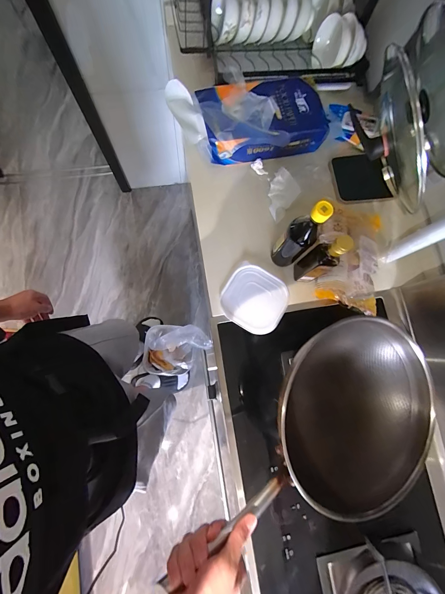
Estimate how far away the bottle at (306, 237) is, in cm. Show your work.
Opposite edges: (326, 199), (278, 266)
Real span ≈ 17.0 cm
Span in the image = sqrt((326 - 278)^2 + (266 - 199)^2) = 82 px
Focal length ≈ 270 px
Distance from the camera = focal length * real span / span in the image = 270 * 17.0 / 82 = 56.0 cm
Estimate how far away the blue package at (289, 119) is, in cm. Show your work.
Opposite edges: (206, 128), (325, 111)
Real span ≈ 30.6 cm
Span in the image = sqrt((325 - 206)^2 + (128 - 111)^2) = 120 px
Distance from the camera = focal length * real span / span in the image = 270 * 30.6 / 120 = 68.8 cm
